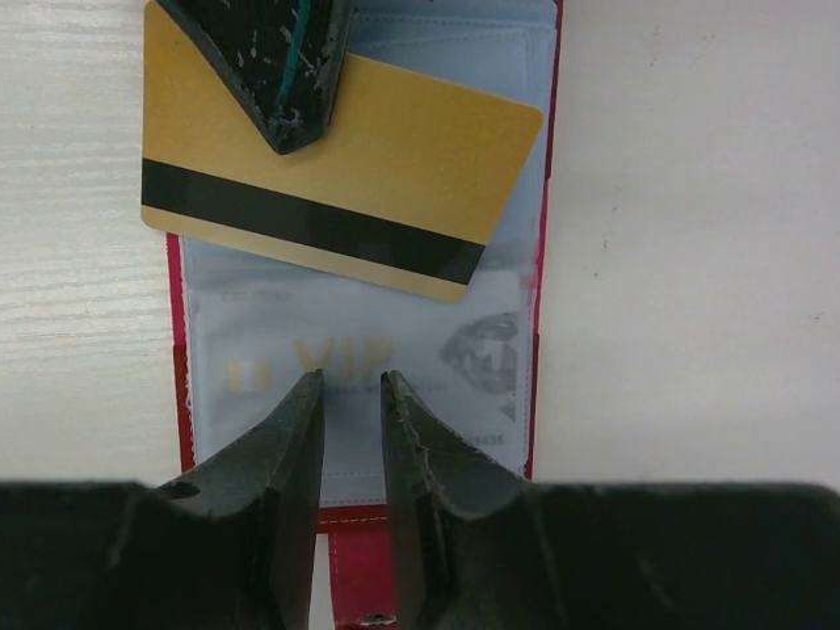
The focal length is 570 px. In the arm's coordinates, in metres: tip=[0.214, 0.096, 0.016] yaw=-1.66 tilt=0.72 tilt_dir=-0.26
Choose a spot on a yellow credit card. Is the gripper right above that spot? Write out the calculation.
Yellow credit card: pixel (373, 209)
Going straight down, the gripper lands at: (349, 377)
Gap right in the image ≈ 0.004 m
Gap up in the image ≈ 0.044 m
Image right, in the arm's axes = (cos(yaw), sin(yaw)) = (cos(-1.66), sin(-1.66)) = (-0.089, -0.996)
Image up, in the arm's axes = (-sin(yaw), cos(yaw)) = (0.996, -0.089)
Move = gap right · image right + gap up · image up = 0.004 · (-0.089, -0.996) + 0.044 · (0.996, -0.089) = (0.043, -0.008) m
New position = tip + move = (0.214, 0.096) + (0.043, -0.008) = (0.257, 0.088) m
Distance to move = √(0.043² + (-0.008)²) = 0.044 m
Lined up (within 0.02 m)? 0.044 ≥ 0.02, so no
